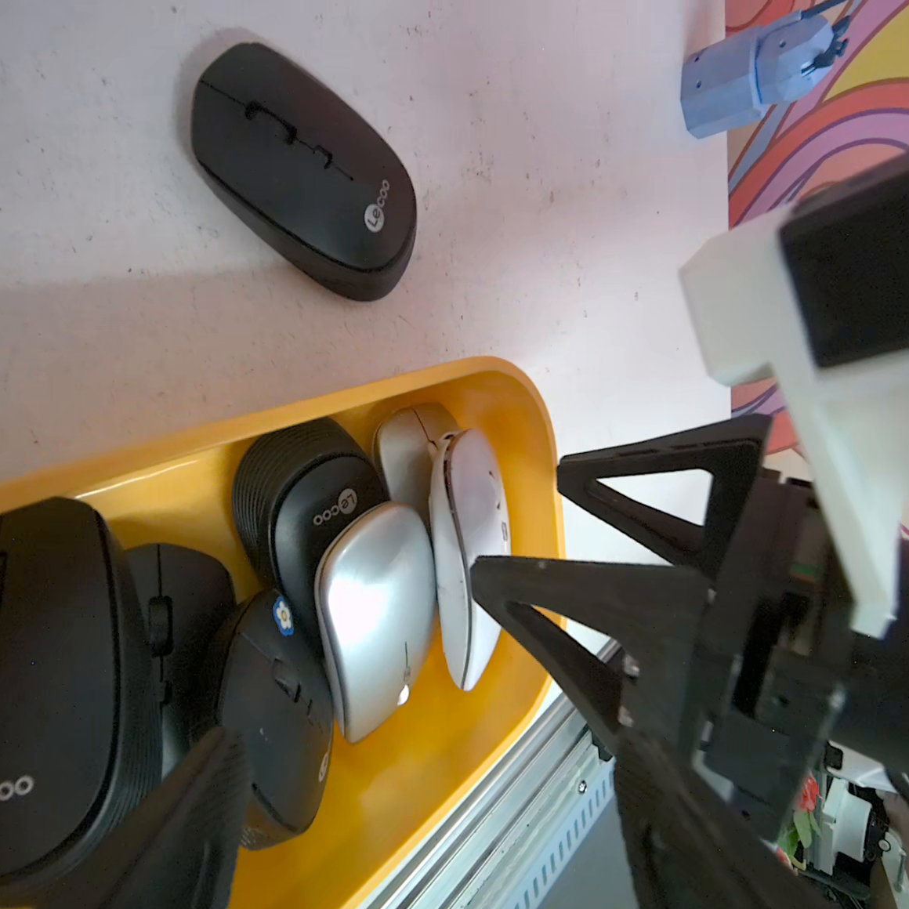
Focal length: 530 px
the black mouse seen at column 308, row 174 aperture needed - 59 mm
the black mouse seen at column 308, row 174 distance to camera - 190 mm
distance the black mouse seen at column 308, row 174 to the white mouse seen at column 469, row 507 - 136 mm
